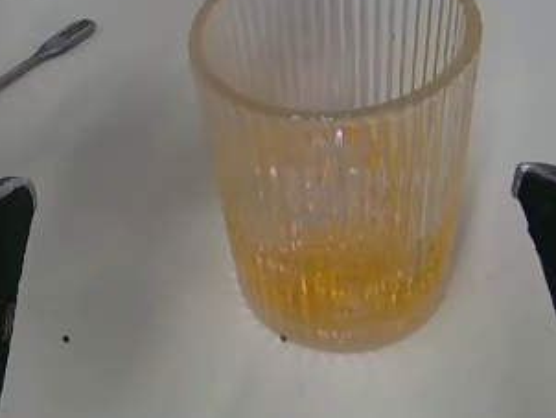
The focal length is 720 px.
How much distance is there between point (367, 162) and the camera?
0.161 m

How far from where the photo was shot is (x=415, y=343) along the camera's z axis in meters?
0.220

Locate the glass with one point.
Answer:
(337, 166)

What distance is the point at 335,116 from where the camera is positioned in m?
0.152

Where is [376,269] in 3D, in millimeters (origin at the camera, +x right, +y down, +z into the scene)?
(25, 15, 192)

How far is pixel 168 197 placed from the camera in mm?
261

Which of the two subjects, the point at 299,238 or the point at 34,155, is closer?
the point at 299,238

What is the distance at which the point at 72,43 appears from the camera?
12.79 inches

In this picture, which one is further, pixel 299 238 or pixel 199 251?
pixel 199 251

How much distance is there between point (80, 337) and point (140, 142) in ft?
0.281

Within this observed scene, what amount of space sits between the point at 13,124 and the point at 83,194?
0.056 metres

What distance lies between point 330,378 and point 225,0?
111 mm

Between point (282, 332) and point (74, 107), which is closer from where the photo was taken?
point (282, 332)

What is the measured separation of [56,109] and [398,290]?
0.170m

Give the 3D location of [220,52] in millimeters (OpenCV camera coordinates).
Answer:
(-14, -39, 175)

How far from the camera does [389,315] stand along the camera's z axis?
0.210 metres

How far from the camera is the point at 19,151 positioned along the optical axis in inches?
11.08

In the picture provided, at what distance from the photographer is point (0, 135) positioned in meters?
0.289
